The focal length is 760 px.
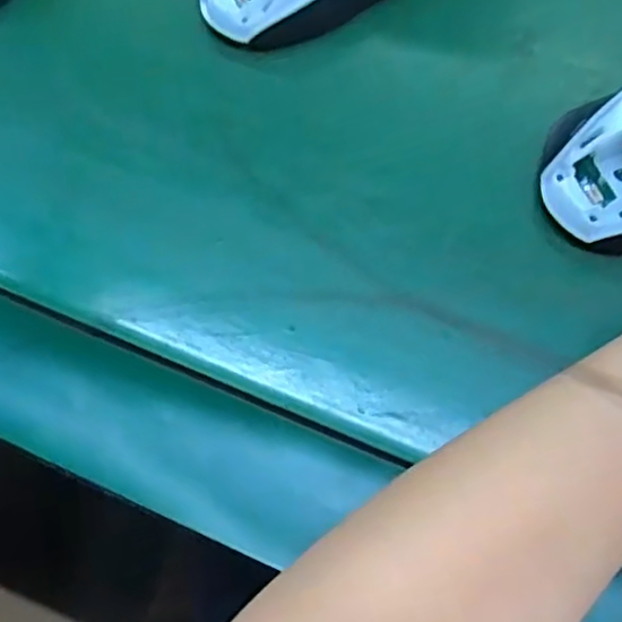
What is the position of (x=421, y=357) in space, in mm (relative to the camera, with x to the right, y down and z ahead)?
(43, 18, 293)

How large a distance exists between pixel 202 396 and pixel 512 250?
140mm

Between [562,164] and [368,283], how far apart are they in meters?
0.095

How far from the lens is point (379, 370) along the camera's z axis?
0.292 m

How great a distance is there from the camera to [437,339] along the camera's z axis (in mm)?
297

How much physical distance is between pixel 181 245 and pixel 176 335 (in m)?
0.043

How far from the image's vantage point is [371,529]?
0.241m

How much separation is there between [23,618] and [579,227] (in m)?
0.497

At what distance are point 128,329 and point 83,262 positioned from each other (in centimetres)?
3.9

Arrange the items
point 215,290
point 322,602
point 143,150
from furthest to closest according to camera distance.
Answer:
point 143,150, point 215,290, point 322,602

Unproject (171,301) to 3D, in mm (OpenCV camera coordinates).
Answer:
(-56, -4, 308)

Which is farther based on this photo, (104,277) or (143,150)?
(143,150)

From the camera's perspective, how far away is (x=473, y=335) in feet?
0.977

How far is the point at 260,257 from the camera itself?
1.045ft

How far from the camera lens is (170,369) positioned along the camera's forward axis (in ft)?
0.953

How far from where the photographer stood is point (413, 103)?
341 millimetres

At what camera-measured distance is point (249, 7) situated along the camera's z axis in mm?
354

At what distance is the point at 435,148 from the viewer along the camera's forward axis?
0.330m

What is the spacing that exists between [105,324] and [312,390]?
0.282 ft

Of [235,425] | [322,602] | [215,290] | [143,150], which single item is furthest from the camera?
[143,150]

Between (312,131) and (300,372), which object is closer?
(300,372)

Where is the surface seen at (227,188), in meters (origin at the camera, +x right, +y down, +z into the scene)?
(-0.036, -0.054, 0.334)
